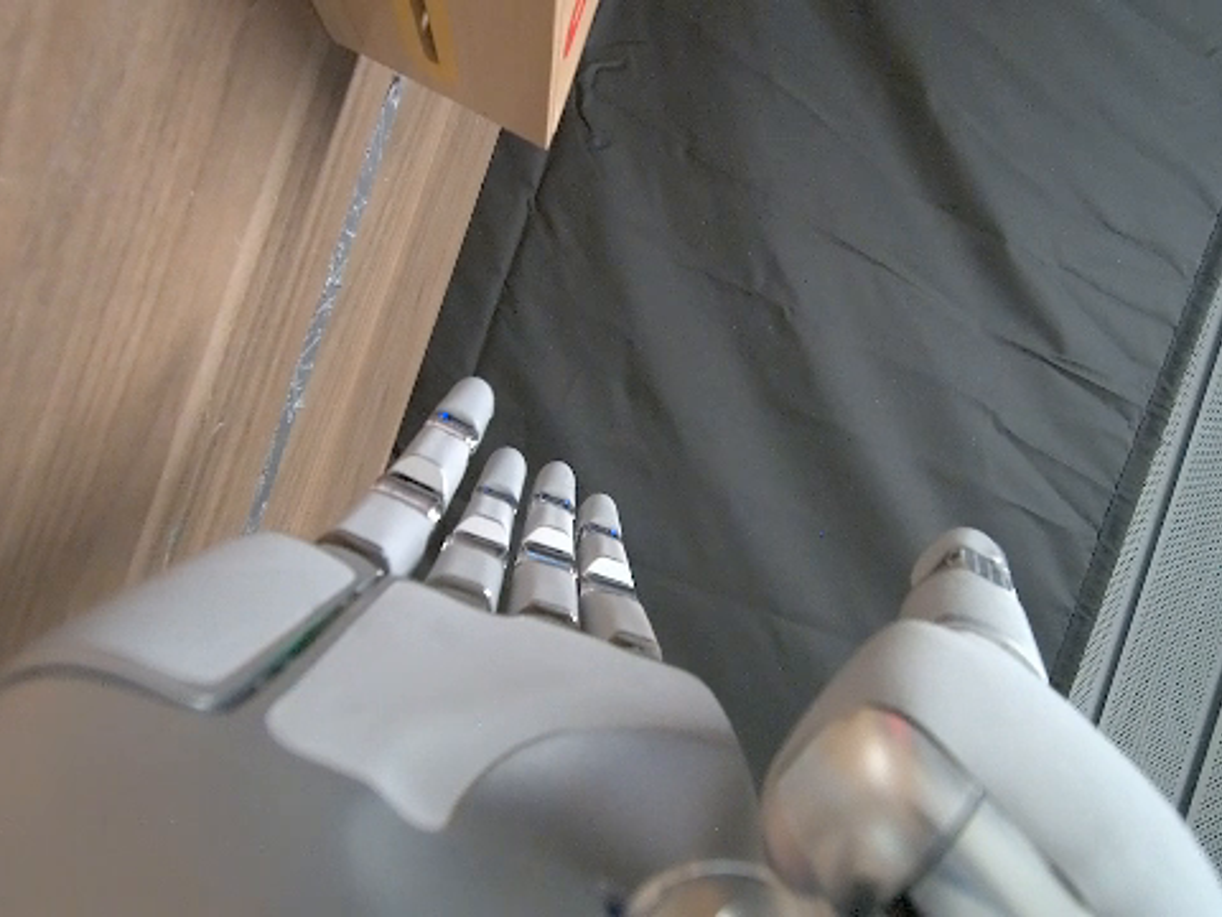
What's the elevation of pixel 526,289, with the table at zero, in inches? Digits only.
2.8
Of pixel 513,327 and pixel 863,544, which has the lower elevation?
pixel 513,327
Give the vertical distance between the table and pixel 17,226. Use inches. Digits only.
0.0
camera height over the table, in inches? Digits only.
4.6
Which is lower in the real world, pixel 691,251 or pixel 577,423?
pixel 577,423
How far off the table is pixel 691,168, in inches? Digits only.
7.3
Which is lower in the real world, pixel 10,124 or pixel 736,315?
pixel 10,124
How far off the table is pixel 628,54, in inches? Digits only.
3.5
